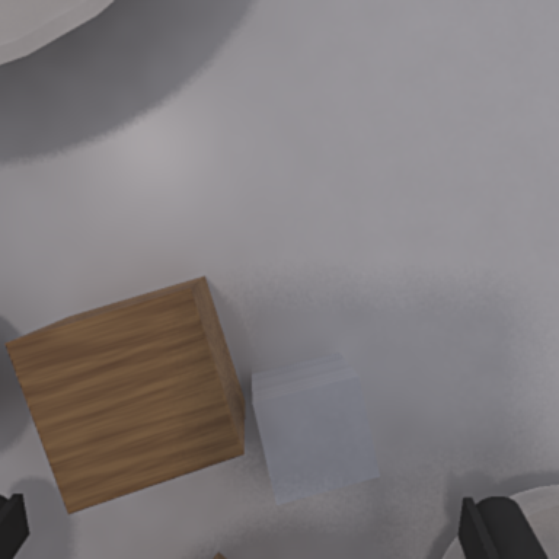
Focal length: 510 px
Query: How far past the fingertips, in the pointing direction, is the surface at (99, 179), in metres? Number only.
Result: 0.035
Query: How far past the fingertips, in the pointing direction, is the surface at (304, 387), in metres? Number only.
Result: 0.007
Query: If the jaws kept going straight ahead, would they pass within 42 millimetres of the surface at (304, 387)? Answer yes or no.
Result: Yes.
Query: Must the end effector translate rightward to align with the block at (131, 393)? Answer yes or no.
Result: No.
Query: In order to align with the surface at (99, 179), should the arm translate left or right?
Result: left
